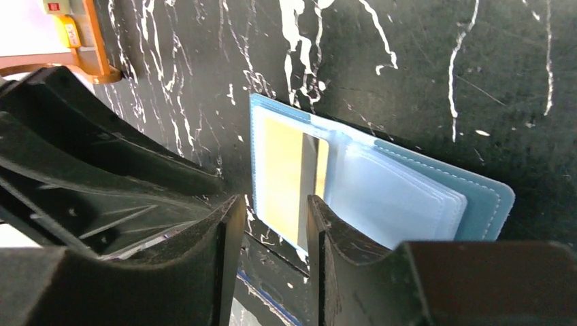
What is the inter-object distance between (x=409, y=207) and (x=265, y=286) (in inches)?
8.37

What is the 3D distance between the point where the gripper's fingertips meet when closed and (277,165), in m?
0.05

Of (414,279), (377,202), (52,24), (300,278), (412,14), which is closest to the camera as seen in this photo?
(414,279)

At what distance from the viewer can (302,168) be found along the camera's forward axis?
0.586 ft

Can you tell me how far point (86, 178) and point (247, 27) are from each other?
0.13 metres

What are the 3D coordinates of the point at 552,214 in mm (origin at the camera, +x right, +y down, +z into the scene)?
(92, 17, 102)

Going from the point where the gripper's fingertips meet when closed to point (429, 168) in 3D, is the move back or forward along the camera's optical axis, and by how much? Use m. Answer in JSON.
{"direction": "back", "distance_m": 0.024}

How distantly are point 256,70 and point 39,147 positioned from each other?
12.6 cm

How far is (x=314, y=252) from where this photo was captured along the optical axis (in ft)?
0.35

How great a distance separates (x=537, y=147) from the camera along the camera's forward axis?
99mm

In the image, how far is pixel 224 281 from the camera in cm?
10.1

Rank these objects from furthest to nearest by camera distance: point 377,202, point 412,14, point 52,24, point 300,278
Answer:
1. point 52,24
2. point 300,278
3. point 377,202
4. point 412,14

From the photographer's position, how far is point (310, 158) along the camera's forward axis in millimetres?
171

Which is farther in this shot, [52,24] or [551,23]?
[52,24]

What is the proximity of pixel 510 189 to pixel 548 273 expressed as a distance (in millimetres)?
94

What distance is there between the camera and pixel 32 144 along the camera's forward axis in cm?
14.2

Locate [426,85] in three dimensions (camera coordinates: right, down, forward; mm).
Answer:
(56, -32, 119)

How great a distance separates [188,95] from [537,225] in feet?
0.89

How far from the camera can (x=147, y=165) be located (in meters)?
0.20

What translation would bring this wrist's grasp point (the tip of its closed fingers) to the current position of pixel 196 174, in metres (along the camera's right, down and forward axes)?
(-0.055, -0.012, 0.052)

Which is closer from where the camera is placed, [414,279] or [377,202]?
[414,279]

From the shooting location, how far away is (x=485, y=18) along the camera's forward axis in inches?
3.86

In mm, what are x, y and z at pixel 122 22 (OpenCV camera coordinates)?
(-197, -170, 347)

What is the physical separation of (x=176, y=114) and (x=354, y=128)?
229mm

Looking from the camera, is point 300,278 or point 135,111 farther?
point 135,111

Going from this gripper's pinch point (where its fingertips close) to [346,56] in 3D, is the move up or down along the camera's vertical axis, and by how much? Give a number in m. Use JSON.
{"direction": "up", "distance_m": 0.070}

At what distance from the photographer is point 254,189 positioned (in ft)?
0.79
